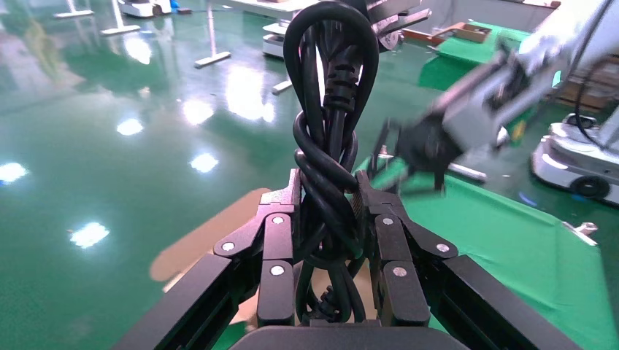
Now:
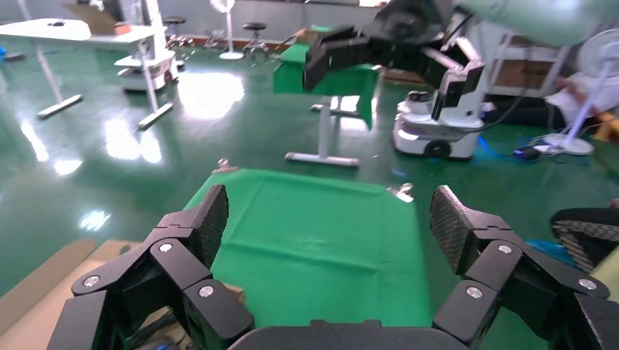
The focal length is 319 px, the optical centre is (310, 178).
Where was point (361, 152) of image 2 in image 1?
[490, 167]
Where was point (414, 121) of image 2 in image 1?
[571, 148]
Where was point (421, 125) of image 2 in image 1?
[578, 155]
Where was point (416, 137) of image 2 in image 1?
[565, 167]
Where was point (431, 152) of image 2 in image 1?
[579, 188]
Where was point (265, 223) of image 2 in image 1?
[426, 219]
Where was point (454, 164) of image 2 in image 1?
[606, 209]
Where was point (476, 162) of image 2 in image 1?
out of view
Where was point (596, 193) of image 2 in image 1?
out of view
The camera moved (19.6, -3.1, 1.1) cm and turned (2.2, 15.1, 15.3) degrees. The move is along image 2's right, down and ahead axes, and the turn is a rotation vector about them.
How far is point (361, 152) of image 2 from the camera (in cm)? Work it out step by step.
Same point in image 1: (490, 167)
Lens distortion: small
Corrected for the turn = (490, 167) rotated by (-2.2, -15.1, -15.3) degrees = (386, 148)
Disparity in x = 386 - 361 = 25 px
Pixels from centre = 386 - 310 = 76 px
Depth = (focal length * move right - pixels from centre * move ahead) / disparity = (319 * 19.6 - 76 * 1.1) / 25 = (6252.4 - 83.6) / 25 = 6168.8 / 25 = 246.8 cm
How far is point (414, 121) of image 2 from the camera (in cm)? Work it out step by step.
Same point in image 1: (571, 148)
Lens distortion: small
Corrected for the turn = (571, 148) rotated by (-2.2, -15.1, -15.3) degrees = (441, 116)
Disparity in x = 441 - 414 = 27 px
Pixels from centre = 441 - 310 = 131 px
Depth = (focal length * move right - pixels from centre * move ahead) / disparity = (319 * 19.6 - 131 * 1.1) / 27 = (6252.4 - 144.1) / 27 = 6108.3 / 27 = 226.2 cm
